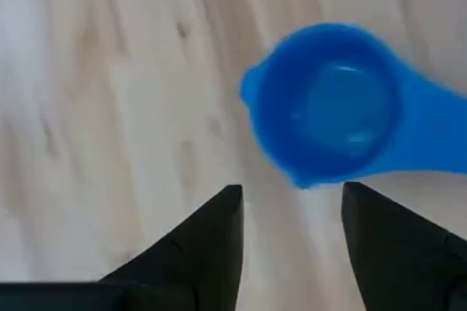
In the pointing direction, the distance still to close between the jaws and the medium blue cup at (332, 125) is 13.3 cm.
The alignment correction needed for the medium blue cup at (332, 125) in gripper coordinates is 3.6 cm to the right and 2.5 cm down.
